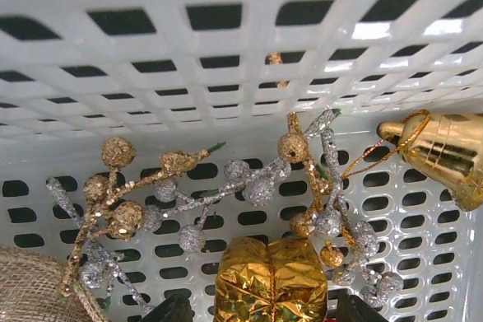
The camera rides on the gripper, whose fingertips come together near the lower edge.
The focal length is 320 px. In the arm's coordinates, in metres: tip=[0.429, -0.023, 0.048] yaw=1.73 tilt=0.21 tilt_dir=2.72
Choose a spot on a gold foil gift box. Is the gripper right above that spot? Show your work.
Gold foil gift box: at (268, 304)
Where the gripper would land: (266, 311)
Error right in the image ≈ 0.001 m
Error up in the image ≈ 0.005 m
Image right, in the arm's axes = (cos(yaw), sin(yaw)) = (cos(1.73), sin(1.73)) = (-0.159, 0.987)
Image up, in the arm's axes = (-sin(yaw), cos(yaw)) = (-0.987, -0.159)
Move = error right × image right + error up × image up = 0.001 × (-0.159, 0.987) + 0.005 × (-0.987, -0.159) = (-0.005, 0.000) m
New position = tip + move = (0.429, -0.023) + (-0.005, 0.000) = (0.424, -0.023) m
Length of the move = √((-0.005)² + 0.000²) = 0.005 m
Lined up (within 0.02 m)? 0.005 < 0.02, so yes
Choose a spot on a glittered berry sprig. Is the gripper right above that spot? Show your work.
Glittered berry sprig: at (188, 199)
Where the gripper would land: (266, 311)
Error right in the image ≈ -0.023 m
Error up in the image ≈ 0.029 m
Image right, in the arm's axes = (cos(yaw), sin(yaw)) = (cos(1.73), sin(1.73)) = (-0.159, 0.987)
Image up, in the arm's axes = (-sin(yaw), cos(yaw)) = (-0.987, -0.159)
Move = error right × image right + error up × image up = -0.023 × (-0.159, 0.987) + 0.029 × (-0.987, -0.159) = (-0.025, -0.027) m
New position = tip + move = (0.429, -0.023) + (-0.025, -0.027) = (0.404, -0.050) m
Length of the move = √((-0.025)² + (-0.027)²) = 0.037 m
Lined up (within 0.02 m)? 0.037 ≥ 0.02, so no
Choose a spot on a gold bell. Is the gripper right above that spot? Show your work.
Gold bell: at (461, 151)
Where the gripper would land: (266, 311)
Error right in the image ≈ 0.060 m
Error up in the image ≈ 0.046 m
Image right, in the arm's axes = (cos(yaw), sin(yaw)) = (cos(1.73), sin(1.73)) = (-0.159, 0.987)
Image up, in the arm's axes = (-sin(yaw), cos(yaw)) = (-0.987, -0.159)
Move = error right × image right + error up × image up = 0.060 × (-0.159, 0.987) + 0.046 × (-0.987, -0.159) = (-0.055, 0.052) m
New position = tip + move = (0.429, -0.023) + (-0.055, 0.052) = (0.374, 0.029) m
Length of the move = √((-0.055)² + 0.052²) = 0.076 m
Lined up (within 0.02 m)? 0.076 ≥ 0.02, so no
